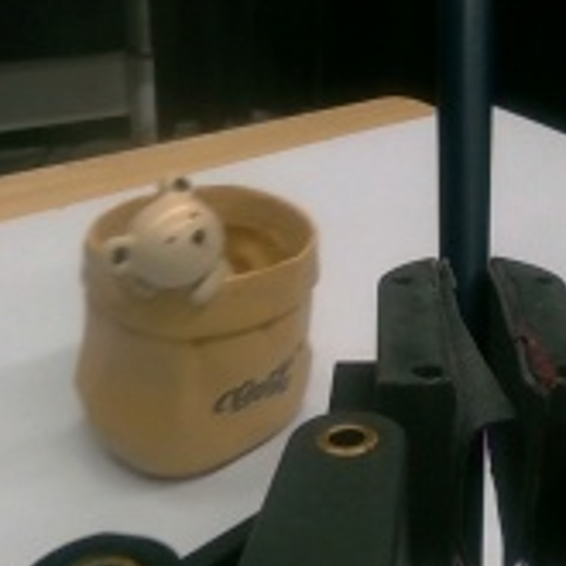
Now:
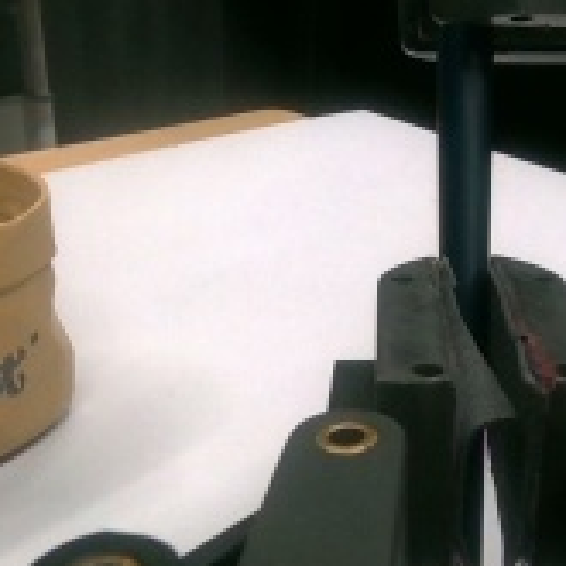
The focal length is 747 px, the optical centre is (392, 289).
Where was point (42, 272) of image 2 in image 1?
[309, 295]
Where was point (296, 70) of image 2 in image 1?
[392, 40]
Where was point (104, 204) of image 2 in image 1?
hidden
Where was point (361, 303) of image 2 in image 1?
hidden
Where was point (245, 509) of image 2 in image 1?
hidden
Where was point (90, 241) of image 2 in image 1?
hidden
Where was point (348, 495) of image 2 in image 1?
on the gripper
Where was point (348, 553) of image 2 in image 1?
on the gripper
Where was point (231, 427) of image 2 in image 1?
hidden
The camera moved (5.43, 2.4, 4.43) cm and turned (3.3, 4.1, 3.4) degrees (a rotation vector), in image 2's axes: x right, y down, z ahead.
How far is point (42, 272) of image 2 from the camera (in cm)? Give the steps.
Same point in image 1: (309, 295)
Lens distortion: small
Without the rotation = (309, 295) rotated by (-3.3, -4.1, -3.4) degrees = (256, 345)
Shift in x = 256 − 42 = 214 px
Pixels from centre = 256 − 392 = -136 px
Depth = (focal length × move right − pixels from centre × move ahead) ÷ shift = (747 × 5.43 − (-136) × 4.43) ÷ 214 = (4056.21 − (-602.48)) ÷ 214 = 4658.69 ÷ 214 = 21.8 cm
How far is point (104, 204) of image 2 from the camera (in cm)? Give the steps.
Same point in image 1: hidden, so can't triangulate
Depth by eye ≈ 41.0 cm
